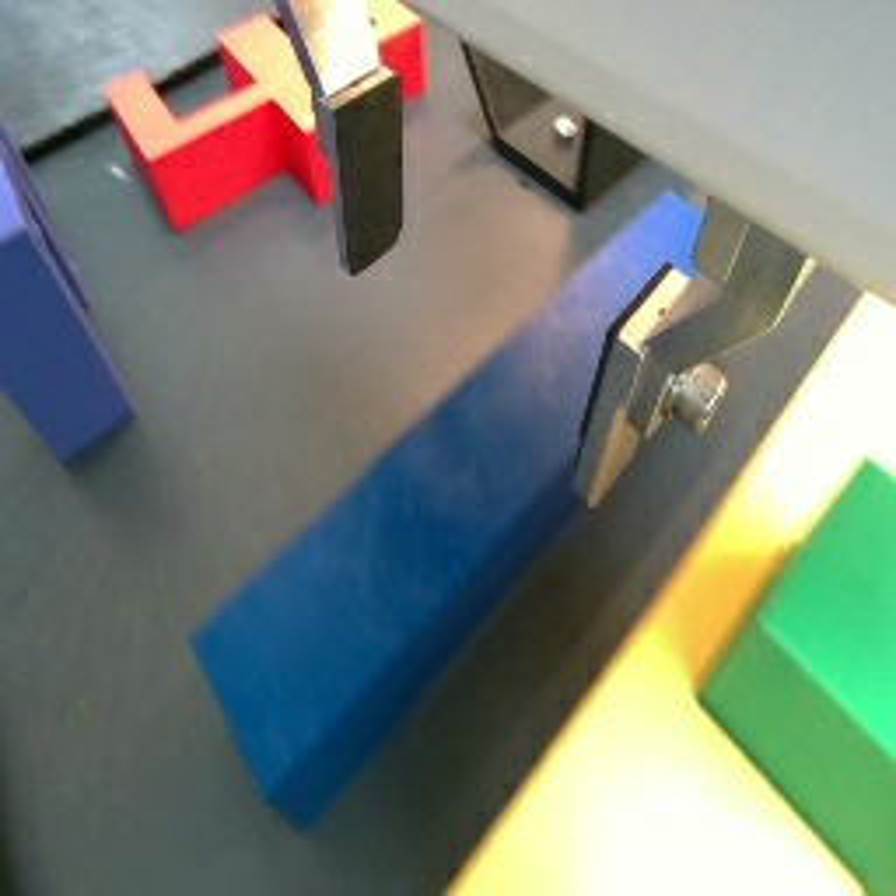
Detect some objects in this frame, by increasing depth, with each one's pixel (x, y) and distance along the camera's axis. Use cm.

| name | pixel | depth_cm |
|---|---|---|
| green block | [806, 691] | 8.3 |
| yellow board | [638, 792] | 9.9 |
| blue rectangular block | [313, 663] | 13.1 |
| purple block | [54, 369] | 18.9 |
| red block | [201, 162] | 26.0 |

